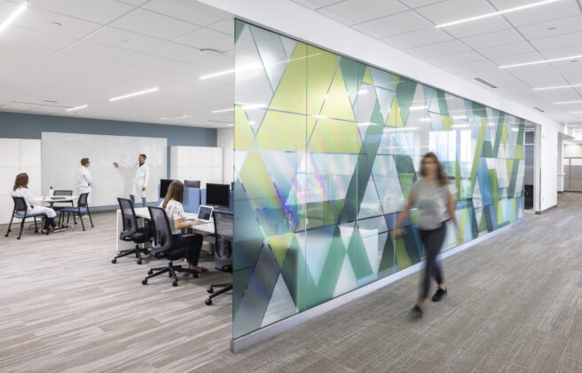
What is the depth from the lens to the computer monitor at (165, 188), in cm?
629.3
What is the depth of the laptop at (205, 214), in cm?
502.0
